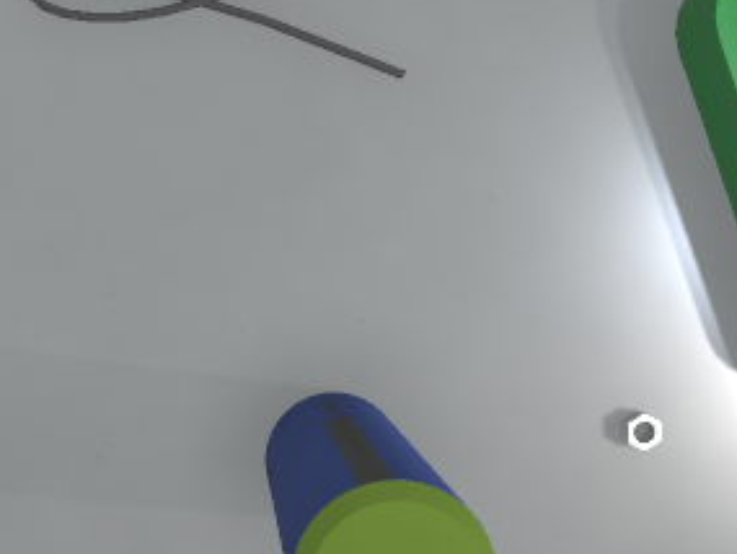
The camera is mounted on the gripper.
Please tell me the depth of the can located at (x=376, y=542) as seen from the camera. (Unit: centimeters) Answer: Approximately 23.2 centimeters.
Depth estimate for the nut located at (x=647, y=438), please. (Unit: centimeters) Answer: Its depth is about 38.2 centimeters.
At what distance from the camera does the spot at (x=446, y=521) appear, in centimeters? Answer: Depth: 23.5 centimeters.
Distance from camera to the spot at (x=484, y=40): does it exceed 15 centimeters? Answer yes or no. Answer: Yes.
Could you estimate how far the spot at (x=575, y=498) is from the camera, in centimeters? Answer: The camera is 38.3 centimeters from the spot at (x=575, y=498).
